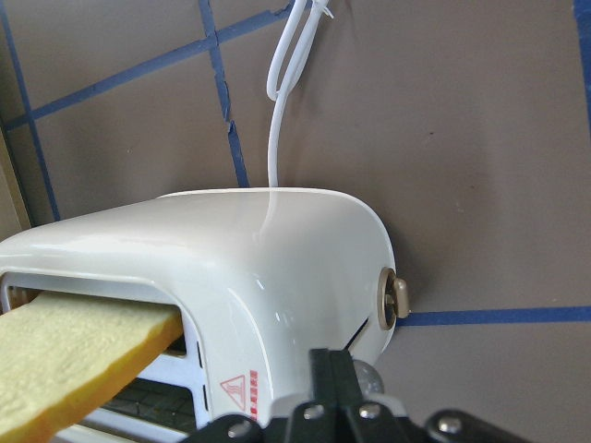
<question>Depth comparison between the surface at (362, 78) and the surface at (42, 214): which is farther?</question>
<answer>The surface at (42, 214).</answer>
<question>Please give distance of the surface at (362, 78) from the surface at (42, 214). Use centimeters. No need to be exact.</question>
<answer>38 centimetres.</answer>
<question>Could you check if the surface at (515, 416) is closer to the camera than 60 centimetres?</question>
<answer>Yes.</answer>
